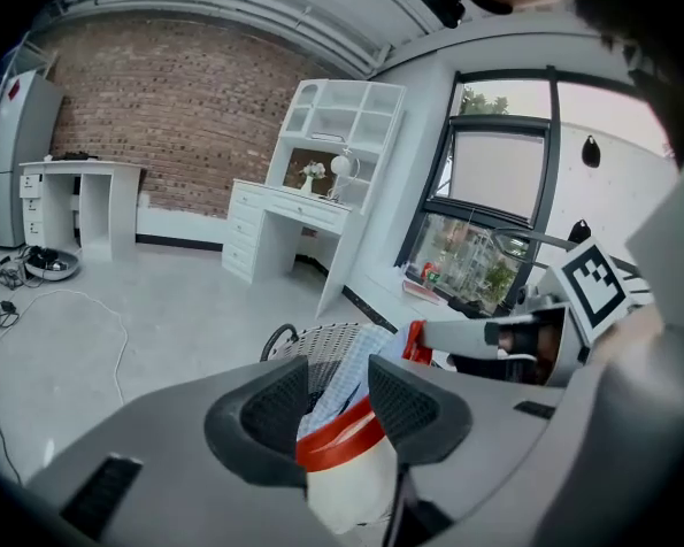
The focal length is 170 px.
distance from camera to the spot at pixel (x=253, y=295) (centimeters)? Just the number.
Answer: 115.6
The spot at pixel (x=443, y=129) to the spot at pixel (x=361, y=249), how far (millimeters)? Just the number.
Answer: 1347
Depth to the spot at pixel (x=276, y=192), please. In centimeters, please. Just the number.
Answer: 104.0
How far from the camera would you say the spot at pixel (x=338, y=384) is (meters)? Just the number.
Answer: 0.506
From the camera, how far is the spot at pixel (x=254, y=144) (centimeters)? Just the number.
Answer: 140.9
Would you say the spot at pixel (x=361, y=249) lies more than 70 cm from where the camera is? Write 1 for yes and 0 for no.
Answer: 1
